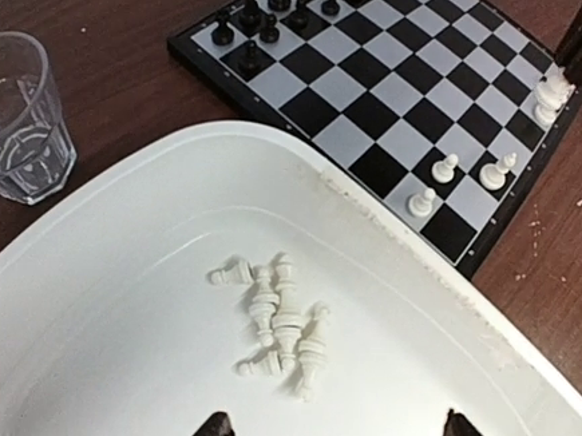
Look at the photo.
<question>Which of the spot at pixel x=327, y=92 and the spot at pixel x=265, y=153 is the camera farther from?</question>
<answer>The spot at pixel x=327, y=92.</answer>
<question>Say which is nearer to the lens: the spot at pixel x=204, y=146 or the spot at pixel x=513, y=107.</question>
<answer>The spot at pixel x=204, y=146.</answer>
<question>Tell me how far into the scene the spot at pixel x=161, y=66 sits, measured from the camera. Roughly is fine.</question>
<answer>332 mm.</answer>
<question>Give me the direct distance from the spot at pixel x=513, y=107 to the spot at pixel x=14, y=48. Roughly is fine.</question>
<answer>373 mm.</answer>
<question>How far does the camera sit from the spot at pixel x=127, y=328? Roughly is fine.</question>
<answer>254 mm.</answer>
<question>How far is the spot at pixel x=14, y=48 from me, looking through this camera? Roughly is fine.</question>
<answer>230 mm.</answer>
